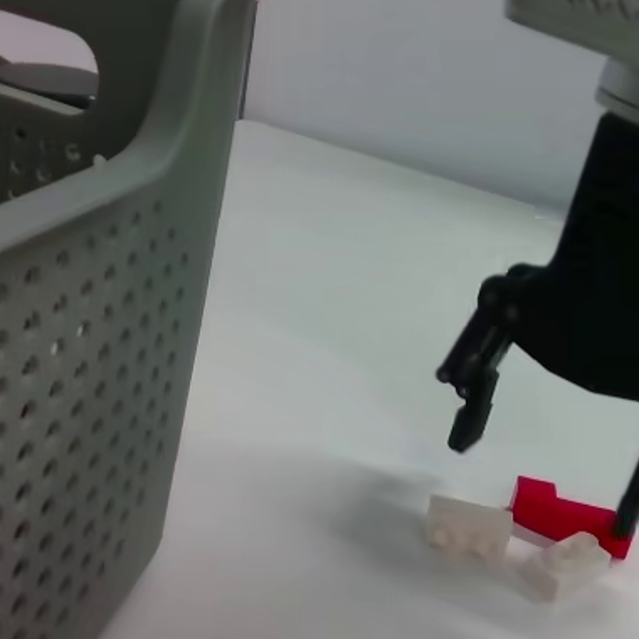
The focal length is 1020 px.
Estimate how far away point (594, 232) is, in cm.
32.1
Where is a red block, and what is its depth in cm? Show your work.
Position in the image: (562, 510)
Edges: (515, 496), (629, 546)
Size in pixels = √((629 - 515)² + (546 - 496)²) = 124 px
True size ≈ 4.7 cm
Depth = focal length · true size / size in pixels = 1020 · 4.7 / 124 = 38.7 cm
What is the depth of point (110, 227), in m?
0.225
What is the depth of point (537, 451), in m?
0.460
